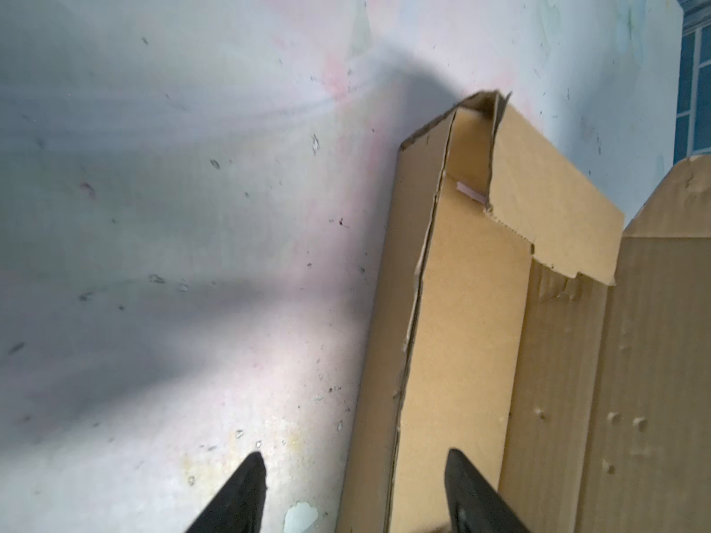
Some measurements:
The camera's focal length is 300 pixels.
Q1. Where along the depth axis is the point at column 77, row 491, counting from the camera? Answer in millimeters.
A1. Roughly 98 mm.

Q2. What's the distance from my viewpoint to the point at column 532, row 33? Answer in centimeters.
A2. Close to 25.4 cm.

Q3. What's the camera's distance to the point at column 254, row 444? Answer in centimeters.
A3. 13.1 cm, roughly.

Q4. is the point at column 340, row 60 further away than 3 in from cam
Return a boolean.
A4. True

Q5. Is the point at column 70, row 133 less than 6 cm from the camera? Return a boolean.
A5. False

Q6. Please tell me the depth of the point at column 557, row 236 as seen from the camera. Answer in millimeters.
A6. Approximately 159 mm.

